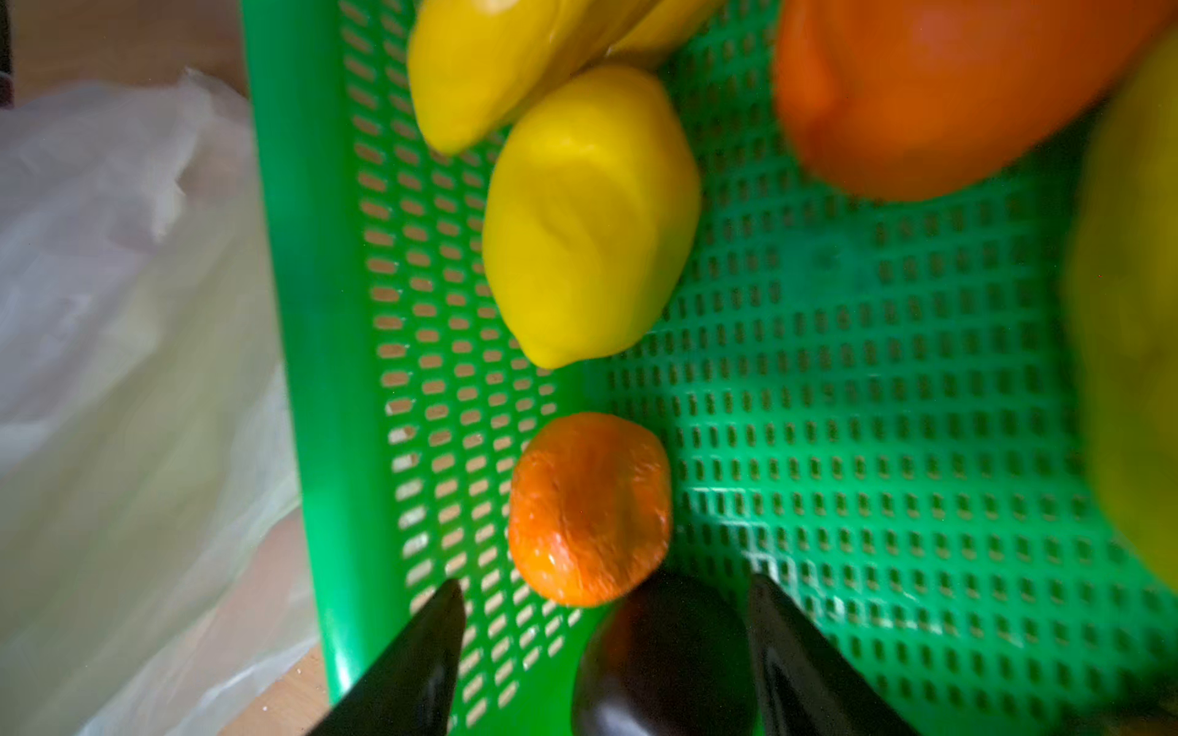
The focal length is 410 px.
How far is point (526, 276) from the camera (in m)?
0.117
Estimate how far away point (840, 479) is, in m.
0.141
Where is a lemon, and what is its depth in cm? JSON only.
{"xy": [586, 216], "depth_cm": 11.0}
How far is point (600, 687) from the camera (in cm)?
12.9
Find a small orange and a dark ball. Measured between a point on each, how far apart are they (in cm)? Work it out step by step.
Small orange: pixel (589, 509), depth ~ 12.8 cm
Dark ball: pixel (663, 657), depth ~ 12.8 cm
Offset across the image ~ 4.9 cm
Depth offset = 12.8 - 12.8 = 0.0 cm
Straight-line distance = sqrt(offset across the image**2 + depth offset**2) = sqrt(4.9**2 + 0.0**2) = 4.9 cm
